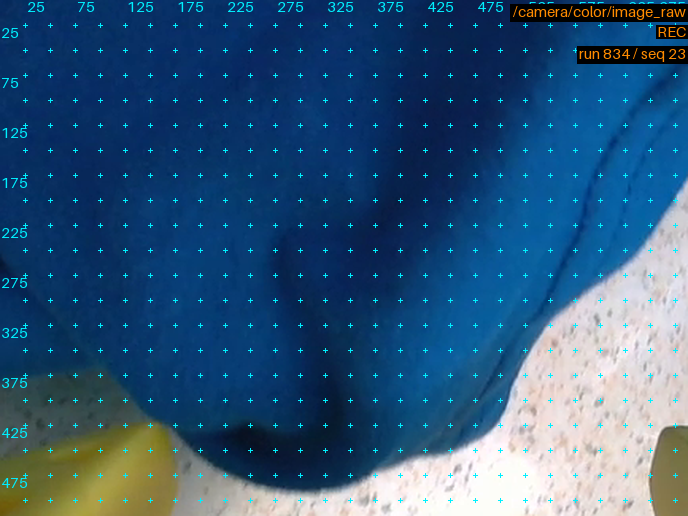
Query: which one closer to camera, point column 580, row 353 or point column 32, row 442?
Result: Looks like point column 32, row 442.
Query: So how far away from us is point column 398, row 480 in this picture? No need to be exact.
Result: About 19 cm from the camera.
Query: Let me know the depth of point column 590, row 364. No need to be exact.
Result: Point column 590, row 364 sits about 23 cm away.
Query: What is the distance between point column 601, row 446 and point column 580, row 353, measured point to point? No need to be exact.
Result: Close to 3 cm.
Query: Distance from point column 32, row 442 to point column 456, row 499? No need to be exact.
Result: Around 12 cm.
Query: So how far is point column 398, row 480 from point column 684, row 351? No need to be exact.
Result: 14 cm or so.
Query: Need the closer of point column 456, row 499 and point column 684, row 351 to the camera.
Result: Point column 456, row 499 is the nearer one.
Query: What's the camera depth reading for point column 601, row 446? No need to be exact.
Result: 22 cm.
